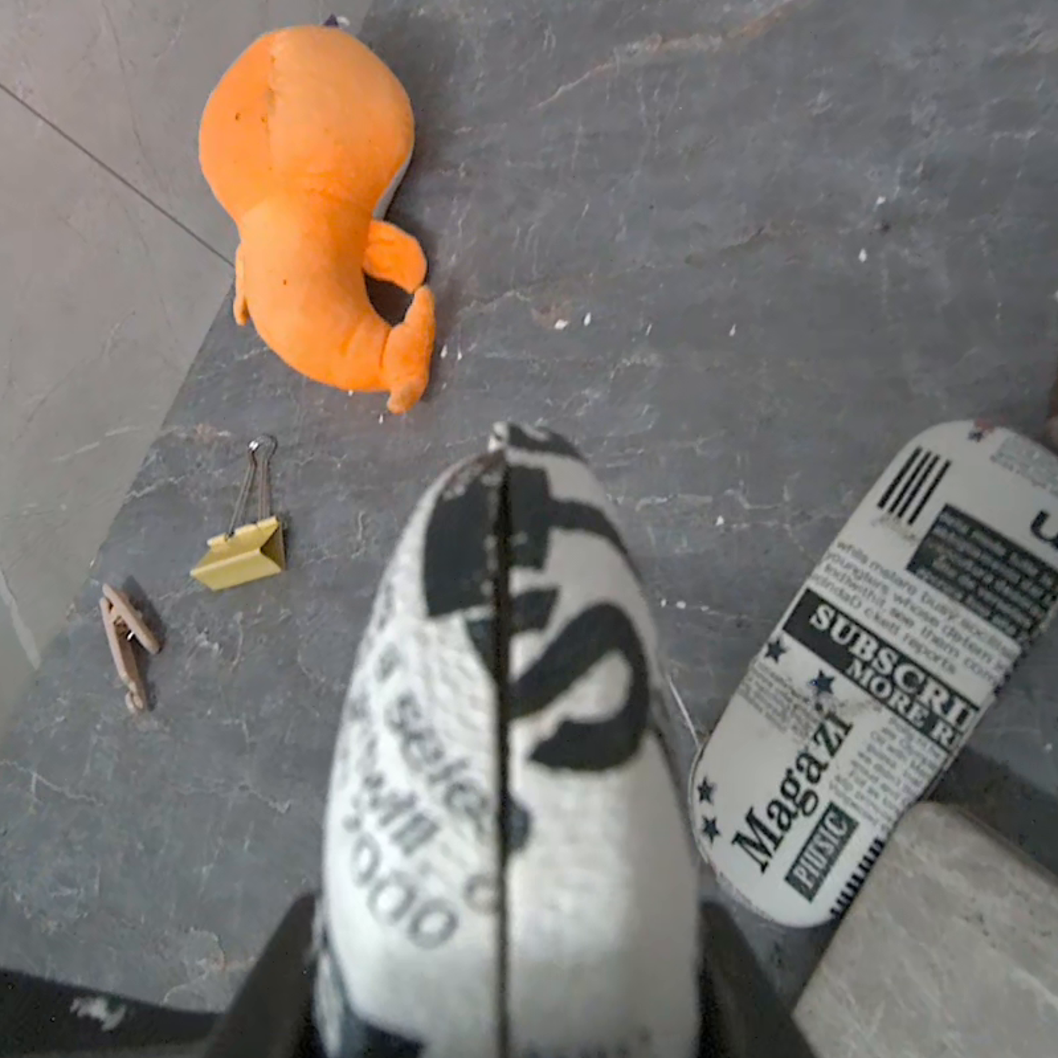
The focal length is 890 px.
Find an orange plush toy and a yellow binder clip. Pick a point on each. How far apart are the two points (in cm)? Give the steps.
Orange plush toy: at (313, 114), depth ~ 46.7 cm
Yellow binder clip: at (241, 555), depth ~ 46.4 cm
Difference in the image plane ~ 21.8 cm
Depth difference = 46.7 - 46.4 = 0.3 cm
Total distance = sqrt(difference in the image plane**2 + depth difference**2) = sqrt(21.8**2 + 0.3**2) = 21.8 cm
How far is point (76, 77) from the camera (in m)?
0.555
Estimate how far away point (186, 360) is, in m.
0.653
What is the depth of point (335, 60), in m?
0.482
